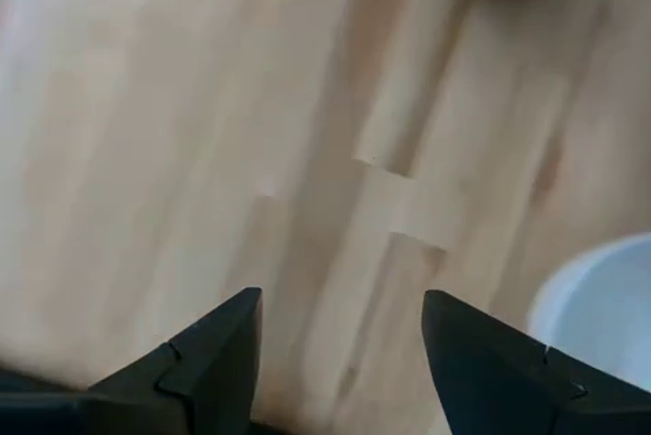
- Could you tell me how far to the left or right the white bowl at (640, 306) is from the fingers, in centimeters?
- 22.4 centimetres to the right
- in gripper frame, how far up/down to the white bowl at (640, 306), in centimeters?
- 9.9 centimetres down
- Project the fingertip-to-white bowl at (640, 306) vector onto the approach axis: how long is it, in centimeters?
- About 18.0 centimetres
